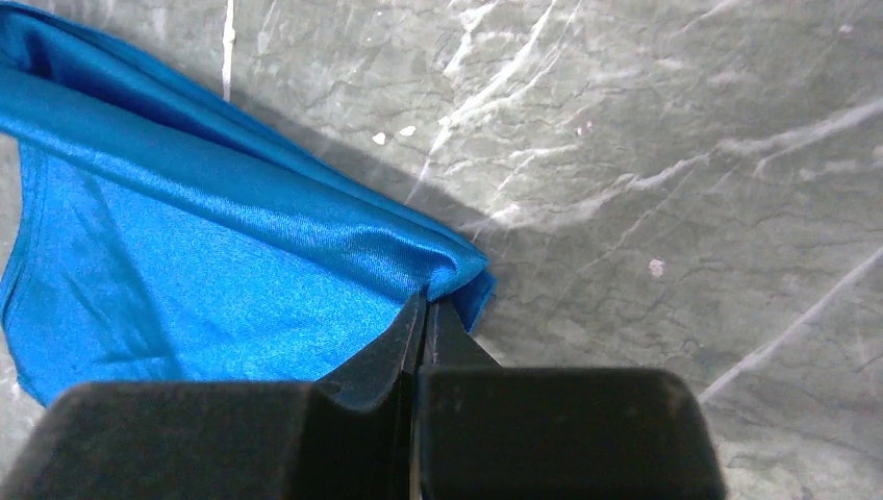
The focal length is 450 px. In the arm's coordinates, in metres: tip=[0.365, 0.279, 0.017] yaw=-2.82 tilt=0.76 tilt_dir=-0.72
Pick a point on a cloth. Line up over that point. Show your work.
Cloth: at (212, 265)
Spot straight below the gripper: (438, 300)
Offset right in the image ≈ -0.106 m
Offset up in the image ≈ 0.002 m
Image right, in the arm's axes = (cos(yaw), sin(yaw)) = (cos(-2.82), sin(-2.82)) = (-0.949, -0.316)
Image up, in the arm's axes = (-sin(yaw), cos(yaw)) = (0.316, -0.949)
Move = offset right × image right + offset up × image up = -0.106 × (-0.949, -0.316) + 0.002 × (0.316, -0.949) = (0.101, 0.032) m
Goal = tip + move = (0.365, 0.279) + (0.101, 0.032) = (0.466, 0.311) m
Distance to move = √(0.101² + 0.032²) = 0.106 m
Already lined up (within 0.02 m)? 0.106 ≥ 0.02, so no
